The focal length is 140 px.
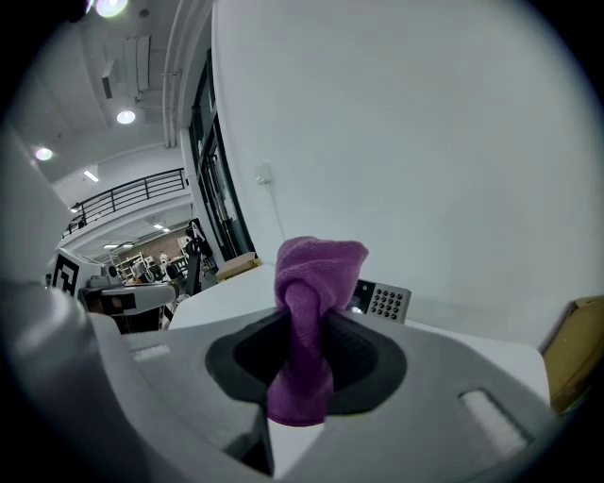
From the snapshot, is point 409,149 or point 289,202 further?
point 289,202

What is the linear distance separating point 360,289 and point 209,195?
3.65m

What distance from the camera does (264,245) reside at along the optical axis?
87.7cm

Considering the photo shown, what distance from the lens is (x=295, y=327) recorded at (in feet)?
0.30

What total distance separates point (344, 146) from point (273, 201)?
1.380 feet

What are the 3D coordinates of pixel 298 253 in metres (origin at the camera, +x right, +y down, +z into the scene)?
(-0.004, 0.011, 0.110)

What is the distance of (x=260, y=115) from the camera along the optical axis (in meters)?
0.52

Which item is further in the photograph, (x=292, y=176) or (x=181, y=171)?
(x=181, y=171)

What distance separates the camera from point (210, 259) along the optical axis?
144.85 inches

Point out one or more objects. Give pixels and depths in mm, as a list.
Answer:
- purple cloth (316, 269): 102 mm

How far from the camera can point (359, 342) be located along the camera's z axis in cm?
6.3

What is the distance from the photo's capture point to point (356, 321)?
8.1 cm

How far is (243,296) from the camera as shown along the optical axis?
584mm

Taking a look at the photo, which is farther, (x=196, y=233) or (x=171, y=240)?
(x=171, y=240)

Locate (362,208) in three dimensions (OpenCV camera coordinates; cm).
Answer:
(16.5, -8.8, 37.3)

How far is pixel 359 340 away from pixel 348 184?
1.283ft

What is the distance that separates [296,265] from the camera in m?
0.11

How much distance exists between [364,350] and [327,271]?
5.7 cm
